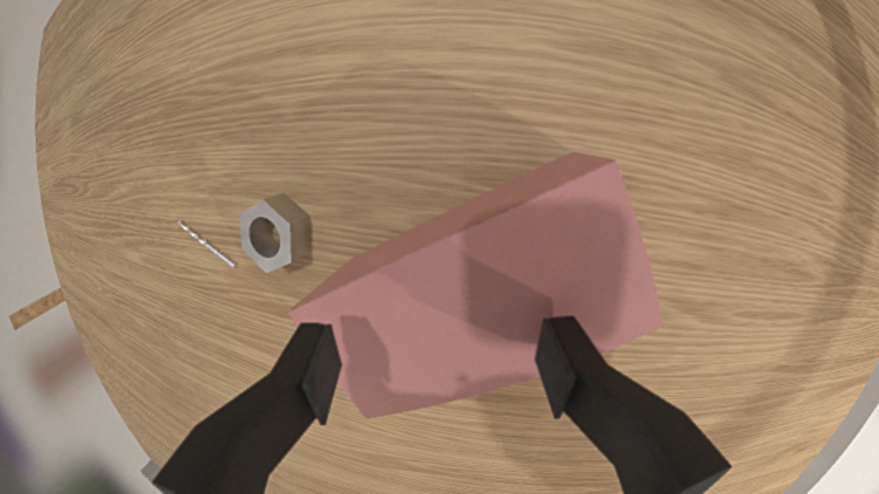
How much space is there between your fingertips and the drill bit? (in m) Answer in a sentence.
The gap is 0.201 metres.

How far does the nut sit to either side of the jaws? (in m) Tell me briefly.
Something like 0.106 metres to the left.

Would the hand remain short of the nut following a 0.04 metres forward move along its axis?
Yes

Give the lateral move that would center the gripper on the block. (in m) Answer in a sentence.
It's 0.016 metres to the right.

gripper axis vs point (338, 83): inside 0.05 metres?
No

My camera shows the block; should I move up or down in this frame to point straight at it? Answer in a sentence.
Move up in the image.

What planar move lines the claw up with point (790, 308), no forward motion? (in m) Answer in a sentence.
Move the gripper 0.252 metres to the right and 0.027 metres down.

